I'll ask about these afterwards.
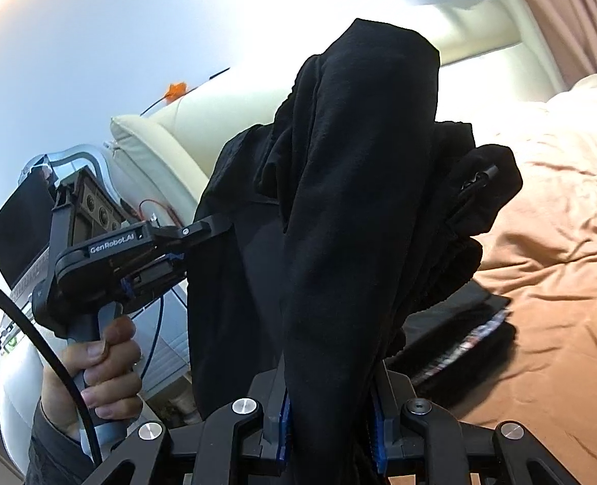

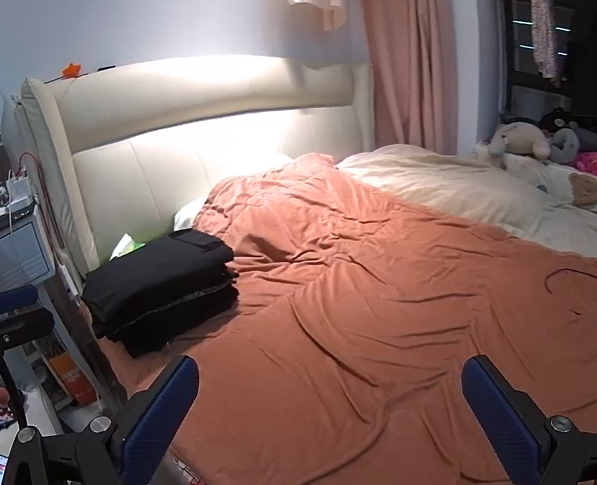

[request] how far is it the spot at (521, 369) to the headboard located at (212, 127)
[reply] About 116.6 cm.
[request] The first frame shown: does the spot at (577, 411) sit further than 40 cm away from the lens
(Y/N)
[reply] N.
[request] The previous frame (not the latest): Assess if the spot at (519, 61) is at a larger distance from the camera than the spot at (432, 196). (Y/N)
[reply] Y.
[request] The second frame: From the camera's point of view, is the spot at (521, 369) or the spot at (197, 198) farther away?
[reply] The spot at (197, 198) is the more distant one.
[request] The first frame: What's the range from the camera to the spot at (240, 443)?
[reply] About 6.4 cm.
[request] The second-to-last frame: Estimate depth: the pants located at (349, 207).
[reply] About 8.3 cm.
